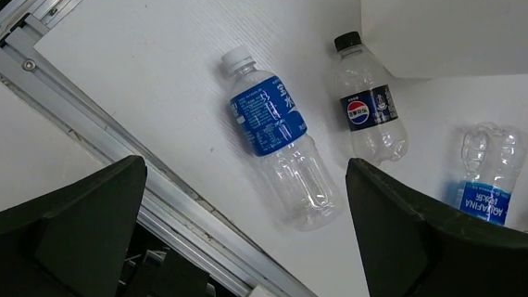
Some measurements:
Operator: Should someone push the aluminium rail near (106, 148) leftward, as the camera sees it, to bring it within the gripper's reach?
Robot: no
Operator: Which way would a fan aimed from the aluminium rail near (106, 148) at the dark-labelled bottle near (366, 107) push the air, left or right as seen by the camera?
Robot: right
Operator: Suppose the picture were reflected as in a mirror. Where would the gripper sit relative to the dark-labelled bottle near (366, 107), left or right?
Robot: right
